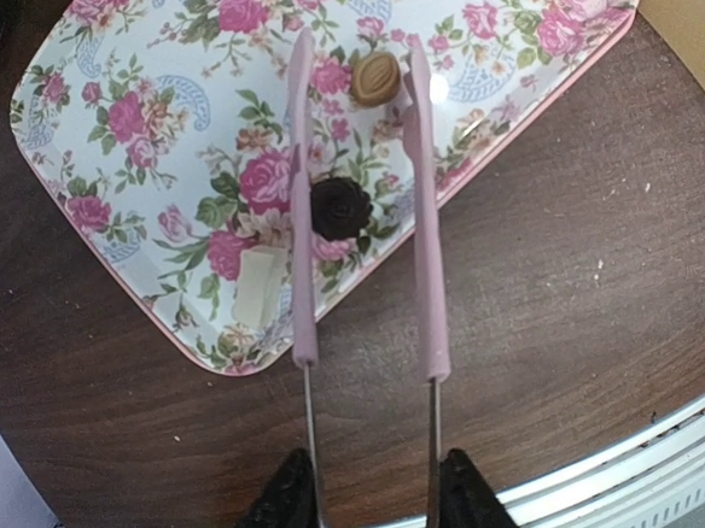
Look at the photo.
With depth held fixed, what translation aligns the gripper with the whitish chocolate block located at (256,286) (cm)?
5.2 cm left and 0.6 cm up, then it's aligned.
Is the closest approach of the TCP's axis to the smooth tan oval chocolate located at (376,77) within 5 cm? Answer yes or no.
No
What movement along the gripper's own three axes takes its tips to the glossy rose-print rectangular tray located at (133,113) (cm)?
About 12.4 cm left, 8.2 cm up and 12.4 cm forward.
